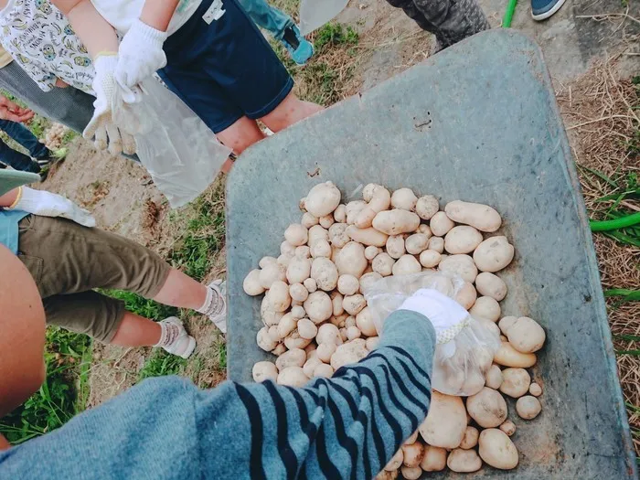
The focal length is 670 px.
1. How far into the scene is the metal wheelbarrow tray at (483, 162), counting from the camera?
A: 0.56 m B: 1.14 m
B
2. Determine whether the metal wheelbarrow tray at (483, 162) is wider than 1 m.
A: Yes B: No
B
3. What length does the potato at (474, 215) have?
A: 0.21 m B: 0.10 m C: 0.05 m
B
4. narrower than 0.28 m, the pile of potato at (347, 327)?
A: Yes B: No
B
